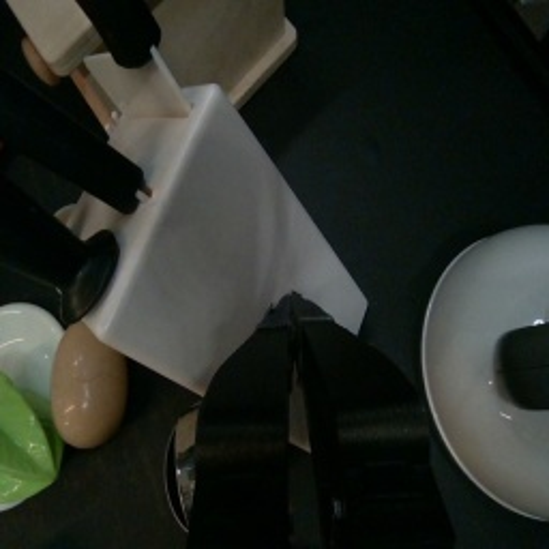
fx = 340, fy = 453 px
How far away does the spot at pixel (382, 378) sit from the point where this was shot in centimeters?
8.3 cm
Work out how far the spot at pixel (507, 37) is from the camera's viewpoint. (in centimeters)
23.7 cm
How far is the spot at pixel (230, 460) located from the spot at pixel (391, 260) in centimeters?
16.2 cm
